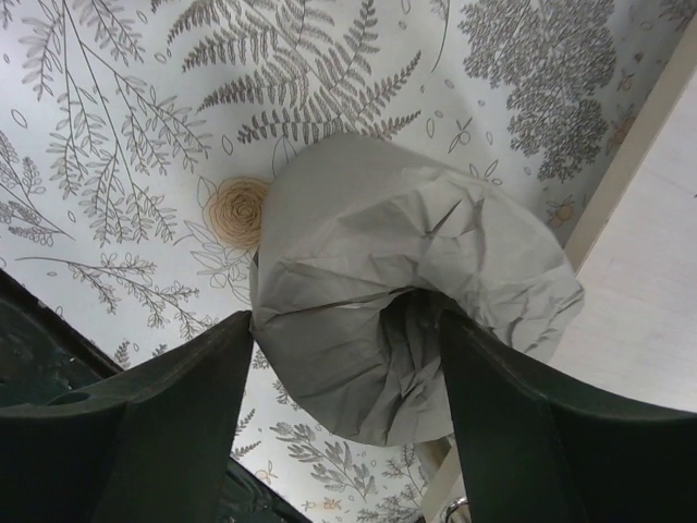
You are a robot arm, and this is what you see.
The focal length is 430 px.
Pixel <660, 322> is sixty-five millimetres above the work surface.
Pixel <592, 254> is sixty-five millimetres above the work surface.
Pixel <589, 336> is sixty-five millimetres above the work surface.
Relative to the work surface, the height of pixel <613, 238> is sixty-five millimetres.
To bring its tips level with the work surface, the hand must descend ninety-seven millimetres.
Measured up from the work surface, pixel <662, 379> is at sixty-five millimetres.
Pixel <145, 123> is zero millimetres above the work surface.
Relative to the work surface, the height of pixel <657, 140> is sixty-five millimetres.
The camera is two hundred twenty-five millimetres above the work surface.
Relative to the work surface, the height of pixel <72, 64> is zero millimetres.
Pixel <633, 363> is sixty-five millimetres above the work surface.
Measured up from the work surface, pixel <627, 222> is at sixty-five millimetres.
